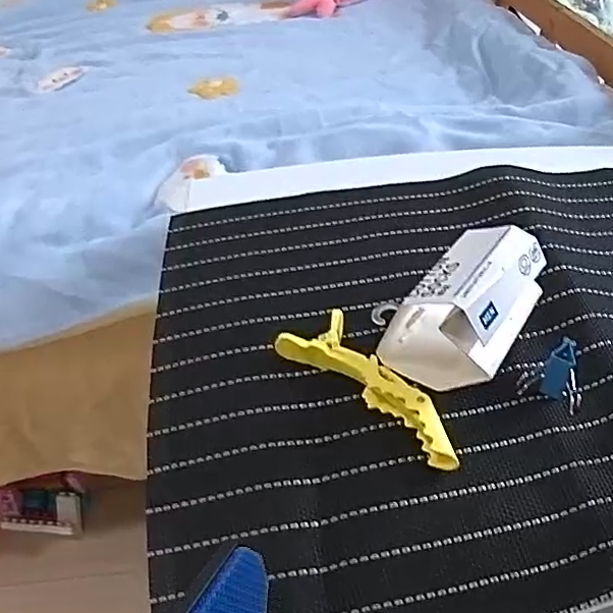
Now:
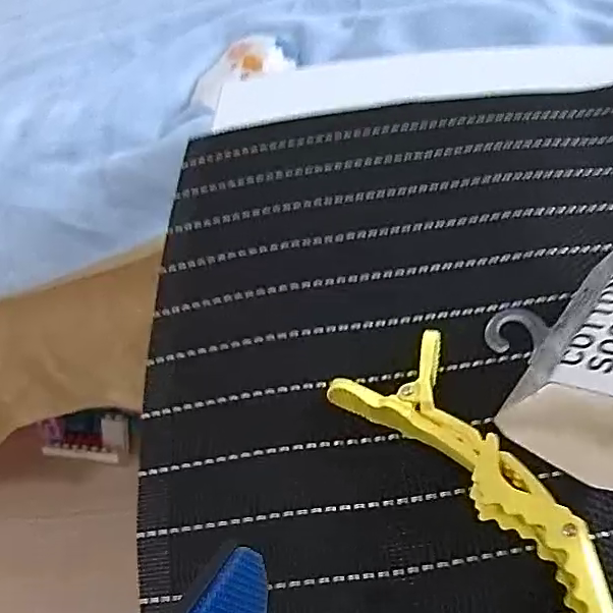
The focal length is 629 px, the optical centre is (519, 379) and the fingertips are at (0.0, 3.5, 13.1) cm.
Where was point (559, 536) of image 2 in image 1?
[414, 403]
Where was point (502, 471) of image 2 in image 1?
[380, 375]
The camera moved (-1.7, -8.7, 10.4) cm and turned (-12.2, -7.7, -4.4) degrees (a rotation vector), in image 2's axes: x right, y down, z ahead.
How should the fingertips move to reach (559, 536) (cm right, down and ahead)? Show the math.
Match in image 1: (414, 403)
Lens distortion: small
With the camera's turn undone = (414, 403) rotated by (12.2, 7.7, 4.4) degrees = (502, 263)
Shift in y = 263 - 536 = -273 px
Pixels from centre = 263 - 379 = -116 px
Depth = (focal length * move down - pixels from centre * move ahead) / shift = (629 * (-8.7) - (-116) * 10.4) / (-273) = (-5472.3 - (-1206.4)) / (-273) = -4265.9 / (-273) = 15.6 cm
Right of the camera = (x - centre x) * depth / focal length = (559 - 519) * 15.6 / 629 = 1.0 cm
Down from the camera = (y - centre y) * depth / focal length = (536 - 379) * 15.6 / 629 = 3.9 cm
Offset = (right, down, depth) - fingertips = (1.0, 3.9, 15.6) - (0.0, 3.5, 13.1) = (1.0, 0.4, 2.5) cm
Would closing now pinch that exact spot? no
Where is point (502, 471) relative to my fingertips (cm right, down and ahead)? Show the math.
Match in image 1: (380, 375)
Lens distortion: small
With the camera's turn undone = (380, 375) rotated by (12.2, 7.7, 4.4) degrees = (470, 233)
Shift in y = 233 - 471 = -238 px
Pixels from centre = 233 - 379 = -146 px
Depth = (focal length * move down - pixels from centre * move ahead) / shift = (629 * (-8.7) - (-146) * 10.4) / (-238) = (-5472.3 - (-1518.4)) / (-238) = -3953.9 / (-238) = 16.6 cm
Right of the camera = (x - centre x) * depth / focal length = (502 - 519) * 16.6 / 629 = -0.4 cm
Down from the camera = (y - centre y) * depth / focal length = (471 - 379) * 16.6 / 629 = 2.4 cm
Offset = (right, down, depth) - fingertips = (-0.4, 2.4, 16.6) - (0.0, 3.5, 13.1) = (-0.4, -1.1, 3.5) cm
Would closing now pinch that exact spot? no
